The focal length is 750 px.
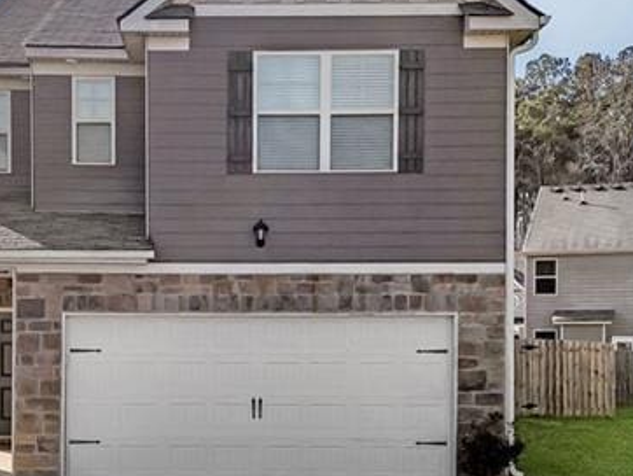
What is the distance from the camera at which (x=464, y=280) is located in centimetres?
920

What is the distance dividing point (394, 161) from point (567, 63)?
33.4 metres

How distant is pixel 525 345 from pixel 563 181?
22206mm

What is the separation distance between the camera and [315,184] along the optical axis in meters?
9.04

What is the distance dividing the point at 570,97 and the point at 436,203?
31.8 m

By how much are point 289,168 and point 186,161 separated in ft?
4.01

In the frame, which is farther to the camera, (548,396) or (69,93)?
(548,396)

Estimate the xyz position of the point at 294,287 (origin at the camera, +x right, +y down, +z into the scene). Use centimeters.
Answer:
(-29, 60, 891)

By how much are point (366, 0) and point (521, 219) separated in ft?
97.1

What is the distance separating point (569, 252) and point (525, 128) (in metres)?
13.1

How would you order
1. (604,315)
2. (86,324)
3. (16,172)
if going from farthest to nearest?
(604,315) > (16,172) > (86,324)

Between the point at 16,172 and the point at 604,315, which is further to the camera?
the point at 604,315

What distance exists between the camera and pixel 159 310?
868 centimetres

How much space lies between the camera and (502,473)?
29.5ft

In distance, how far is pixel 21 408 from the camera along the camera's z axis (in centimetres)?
838

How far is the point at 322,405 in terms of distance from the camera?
29.1ft

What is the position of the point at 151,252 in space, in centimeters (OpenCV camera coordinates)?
(-194, 18, 858)

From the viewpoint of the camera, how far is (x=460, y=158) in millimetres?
9272

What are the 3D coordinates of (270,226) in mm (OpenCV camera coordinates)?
(-577, -120, 8935)

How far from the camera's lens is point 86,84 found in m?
9.80

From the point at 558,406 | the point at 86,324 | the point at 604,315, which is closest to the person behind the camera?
the point at 86,324

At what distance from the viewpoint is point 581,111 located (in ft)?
123
